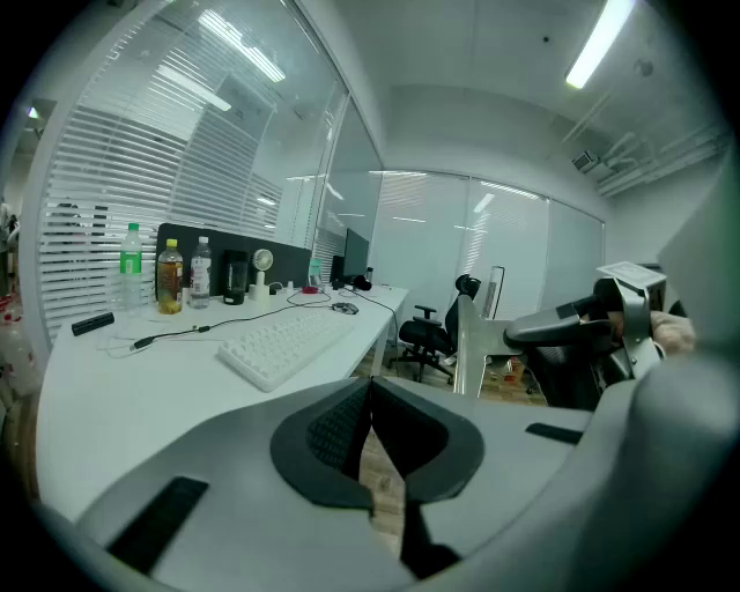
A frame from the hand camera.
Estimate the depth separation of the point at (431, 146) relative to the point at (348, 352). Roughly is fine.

Depth difference is 1.53 meters.

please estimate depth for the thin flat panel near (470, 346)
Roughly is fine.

The camera is 0.16 meters from the thin flat panel near (470, 346).

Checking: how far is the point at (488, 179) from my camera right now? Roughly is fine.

Around 1.78 meters.

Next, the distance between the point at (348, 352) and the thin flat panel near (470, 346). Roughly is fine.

About 0.28 meters.

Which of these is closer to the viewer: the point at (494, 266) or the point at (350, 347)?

Closer: the point at (350, 347)

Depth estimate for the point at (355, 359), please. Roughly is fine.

The point at (355, 359) sits about 0.36 meters away.

